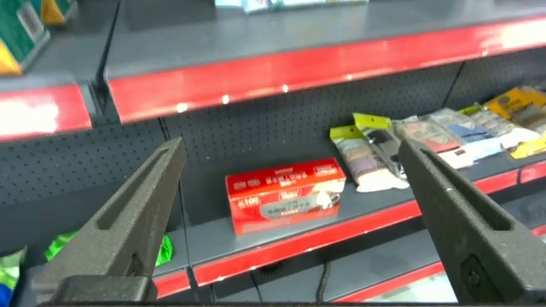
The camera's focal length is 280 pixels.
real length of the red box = 9.2 in
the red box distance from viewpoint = 22.0 in
